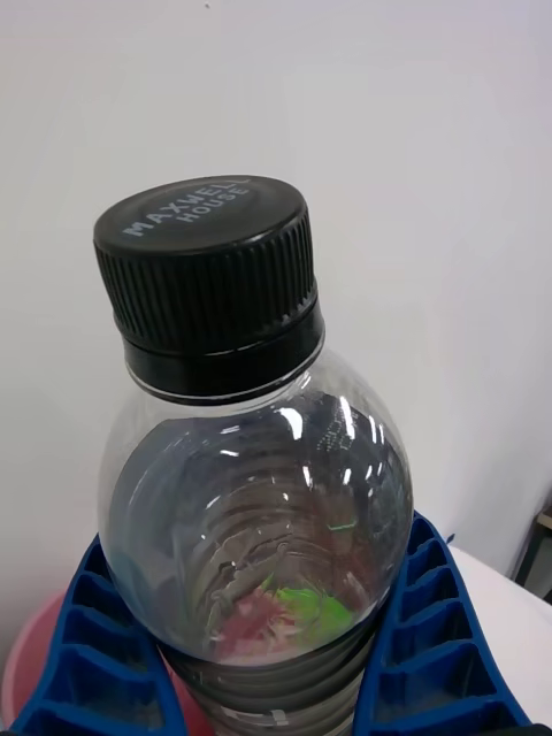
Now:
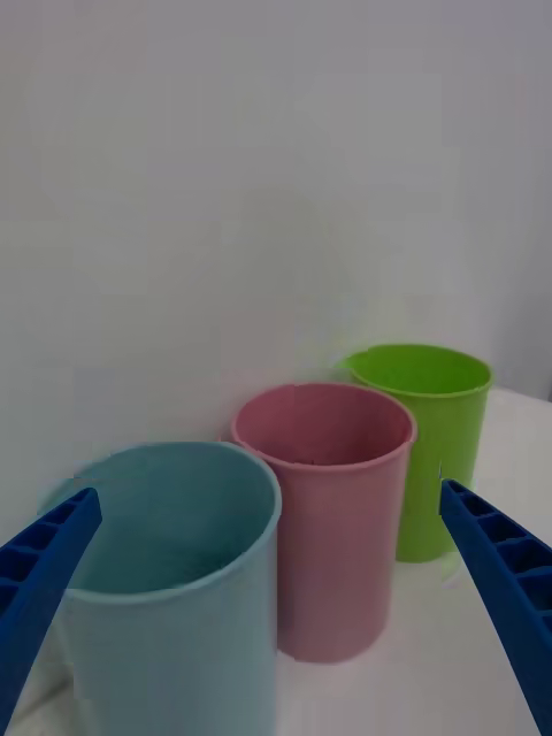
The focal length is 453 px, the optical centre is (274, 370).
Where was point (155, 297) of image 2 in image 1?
out of view
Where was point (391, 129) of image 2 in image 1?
[380, 239]
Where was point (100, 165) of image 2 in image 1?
out of view
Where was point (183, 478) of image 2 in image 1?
out of view
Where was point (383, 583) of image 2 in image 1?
out of view
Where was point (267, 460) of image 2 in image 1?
out of view
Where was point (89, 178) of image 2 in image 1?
out of view
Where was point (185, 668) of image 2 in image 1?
out of view
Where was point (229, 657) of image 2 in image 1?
out of view
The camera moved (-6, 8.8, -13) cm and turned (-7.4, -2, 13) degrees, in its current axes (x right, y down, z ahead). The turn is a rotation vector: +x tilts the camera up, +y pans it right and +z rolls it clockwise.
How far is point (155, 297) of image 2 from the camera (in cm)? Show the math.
In image 1: out of view, so can't triangulate
Depth by eye ~ 37.3 cm
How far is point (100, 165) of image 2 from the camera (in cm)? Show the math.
In image 1: out of view, so can't triangulate
Depth by eye ~ 31.6 cm
